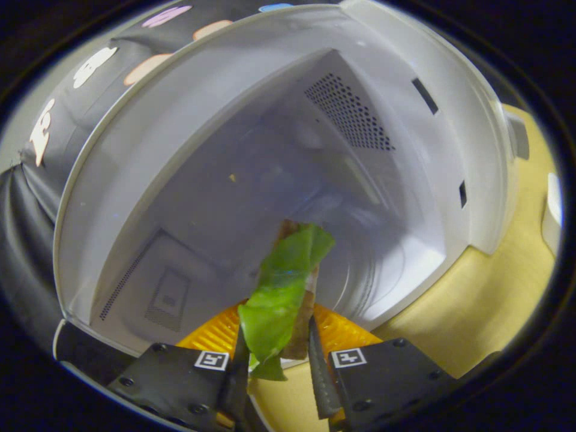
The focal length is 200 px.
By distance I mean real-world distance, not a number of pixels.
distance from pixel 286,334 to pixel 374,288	4.2 inches
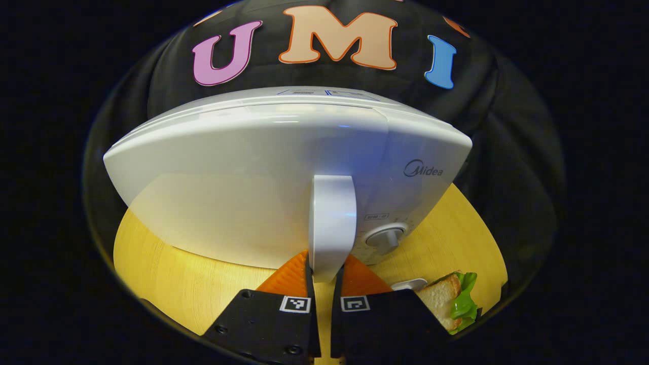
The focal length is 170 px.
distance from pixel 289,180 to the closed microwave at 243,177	1.0 inches
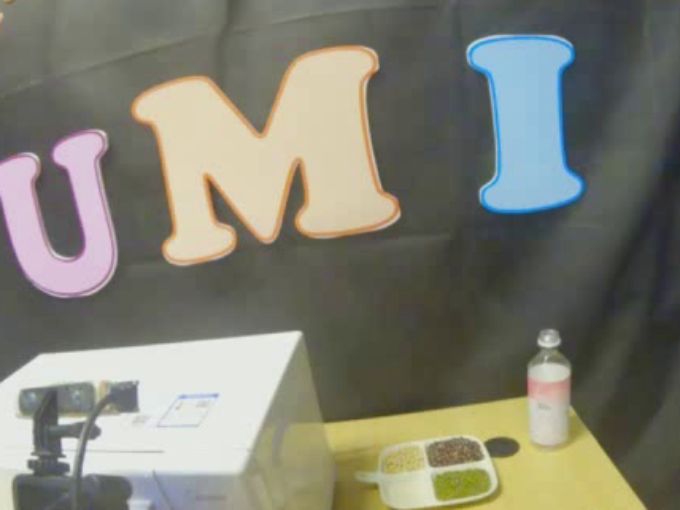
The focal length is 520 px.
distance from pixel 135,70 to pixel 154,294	15.9 inches
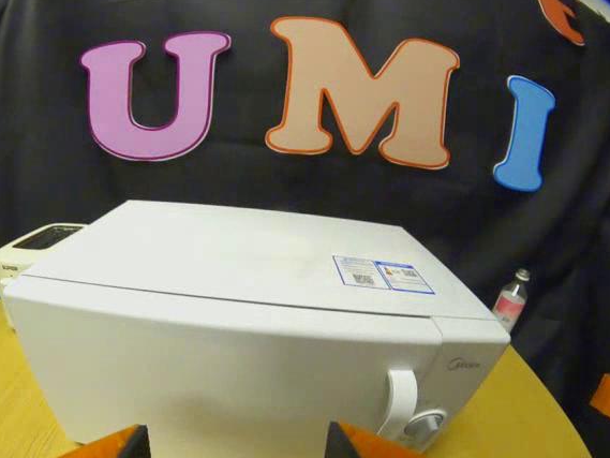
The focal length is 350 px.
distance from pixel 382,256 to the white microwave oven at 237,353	7.4 inches
